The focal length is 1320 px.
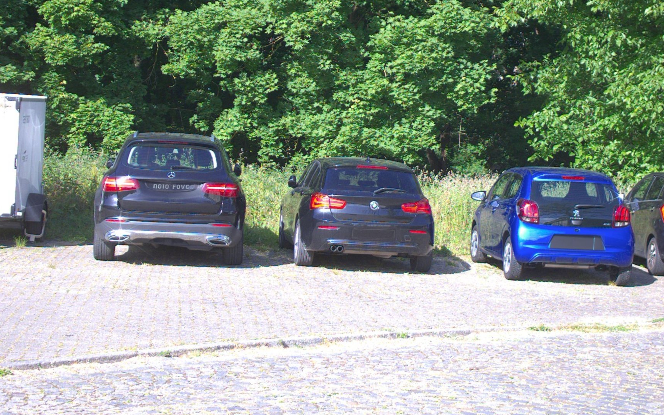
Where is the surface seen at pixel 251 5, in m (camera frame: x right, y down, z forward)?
(-1.86, -4.59, 30.13)

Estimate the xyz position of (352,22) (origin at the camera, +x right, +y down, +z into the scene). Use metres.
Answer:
(0.46, -4.04, 28.87)

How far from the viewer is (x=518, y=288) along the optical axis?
51.7 ft

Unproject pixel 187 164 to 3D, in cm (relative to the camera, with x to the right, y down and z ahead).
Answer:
(-173, -51, 1578)

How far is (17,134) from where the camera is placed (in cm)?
1719

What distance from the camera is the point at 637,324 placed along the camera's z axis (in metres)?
13.2

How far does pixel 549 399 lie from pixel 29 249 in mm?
9955

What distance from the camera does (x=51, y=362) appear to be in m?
9.10

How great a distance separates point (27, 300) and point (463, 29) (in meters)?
17.5

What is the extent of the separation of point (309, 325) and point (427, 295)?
312 centimetres

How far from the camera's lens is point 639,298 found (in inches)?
616

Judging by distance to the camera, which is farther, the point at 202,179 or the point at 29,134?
the point at 29,134

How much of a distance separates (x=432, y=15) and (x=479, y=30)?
6828 millimetres

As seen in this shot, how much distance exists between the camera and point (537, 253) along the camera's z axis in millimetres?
16520

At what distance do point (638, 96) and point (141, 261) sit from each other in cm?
1424

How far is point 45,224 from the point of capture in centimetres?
1833

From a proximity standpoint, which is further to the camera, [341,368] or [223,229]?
[223,229]

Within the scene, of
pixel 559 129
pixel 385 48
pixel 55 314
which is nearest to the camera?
pixel 55 314

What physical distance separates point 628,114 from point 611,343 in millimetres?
17243

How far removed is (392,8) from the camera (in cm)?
3517

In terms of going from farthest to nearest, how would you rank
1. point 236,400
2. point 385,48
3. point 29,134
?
point 385,48 > point 29,134 > point 236,400

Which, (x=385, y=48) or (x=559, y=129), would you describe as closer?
(x=385, y=48)

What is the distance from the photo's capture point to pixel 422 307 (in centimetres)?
1353
